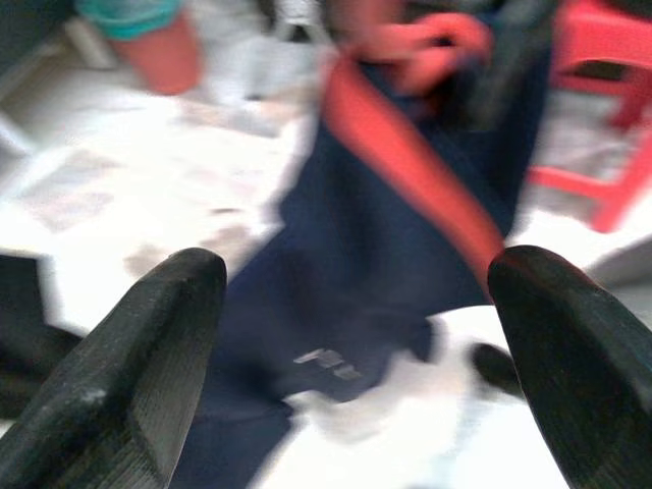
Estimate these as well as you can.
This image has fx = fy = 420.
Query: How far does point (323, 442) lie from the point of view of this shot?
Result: 75.2 centimeters
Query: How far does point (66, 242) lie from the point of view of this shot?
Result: 100.6 centimeters
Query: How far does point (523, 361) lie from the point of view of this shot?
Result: 8.7 centimeters
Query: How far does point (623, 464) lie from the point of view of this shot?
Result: 6.1 centimeters
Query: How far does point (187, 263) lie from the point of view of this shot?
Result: 8.6 centimeters
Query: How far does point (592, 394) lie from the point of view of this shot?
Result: 6.5 centimeters
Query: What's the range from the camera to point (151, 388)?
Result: 6.1 centimeters
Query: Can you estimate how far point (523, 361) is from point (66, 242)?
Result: 115.1 centimeters
